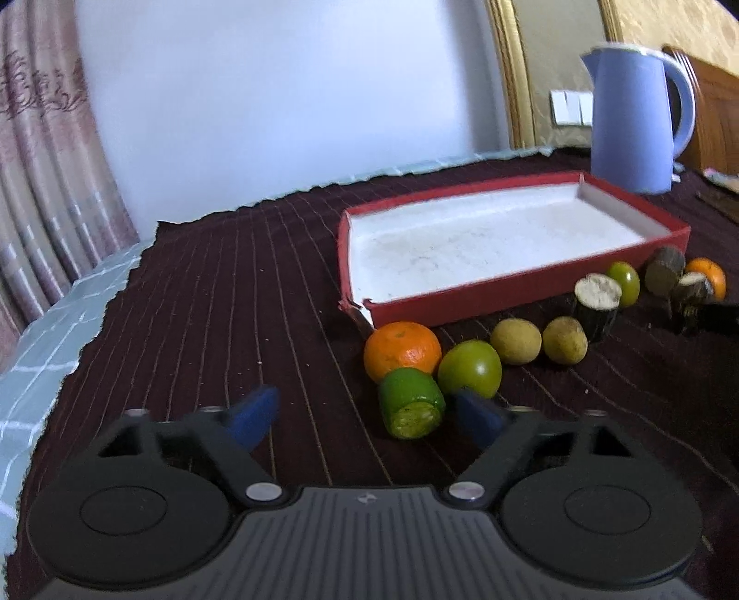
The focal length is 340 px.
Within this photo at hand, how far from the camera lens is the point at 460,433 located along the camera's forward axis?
158mm

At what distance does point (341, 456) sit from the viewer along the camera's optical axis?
6.35 inches

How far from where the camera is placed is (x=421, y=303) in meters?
0.215

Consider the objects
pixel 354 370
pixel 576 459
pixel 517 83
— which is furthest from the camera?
pixel 517 83

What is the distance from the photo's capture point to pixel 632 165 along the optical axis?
36.2cm

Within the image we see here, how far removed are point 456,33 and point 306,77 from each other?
1.381ft

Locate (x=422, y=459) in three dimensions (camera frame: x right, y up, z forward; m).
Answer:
(0.026, -0.072, 0.151)

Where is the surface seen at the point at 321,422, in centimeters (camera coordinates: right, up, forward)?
(-2.5, -6.4, 18.3)

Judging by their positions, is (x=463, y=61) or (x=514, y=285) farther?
(x=463, y=61)

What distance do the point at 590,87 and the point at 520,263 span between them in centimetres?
80.3

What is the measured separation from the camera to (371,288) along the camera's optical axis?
0.285 metres

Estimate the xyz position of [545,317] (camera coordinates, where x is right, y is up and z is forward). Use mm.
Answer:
(123, -7, 215)

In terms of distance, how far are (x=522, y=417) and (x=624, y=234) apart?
315mm

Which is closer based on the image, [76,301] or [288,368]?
[288,368]

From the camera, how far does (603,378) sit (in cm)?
16.1

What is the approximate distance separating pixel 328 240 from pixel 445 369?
26.9cm

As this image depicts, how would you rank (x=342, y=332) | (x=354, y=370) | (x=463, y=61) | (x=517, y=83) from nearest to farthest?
(x=354, y=370)
(x=342, y=332)
(x=517, y=83)
(x=463, y=61)

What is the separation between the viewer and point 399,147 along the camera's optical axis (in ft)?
2.882

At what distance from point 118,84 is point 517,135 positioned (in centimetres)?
120.0

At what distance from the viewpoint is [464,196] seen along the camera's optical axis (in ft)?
1.212

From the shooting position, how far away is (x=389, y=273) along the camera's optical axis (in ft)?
0.986

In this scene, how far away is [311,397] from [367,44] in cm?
90.4
